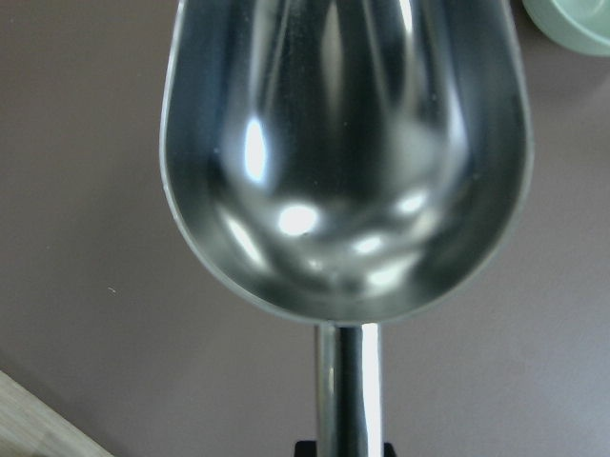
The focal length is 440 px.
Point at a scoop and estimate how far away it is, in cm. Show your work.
Position in the image: (346, 157)
Edge pixels: (179, 228), (505, 228)
Apparent span = 505 - 179 = 326 px
Actual span ≈ 9.2 cm
Distance from the camera = focal length · actual span / apparent span = 440 · 9.2 / 326 = 12.4 cm
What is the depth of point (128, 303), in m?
0.313
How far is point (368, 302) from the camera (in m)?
0.119
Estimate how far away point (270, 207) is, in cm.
13.0
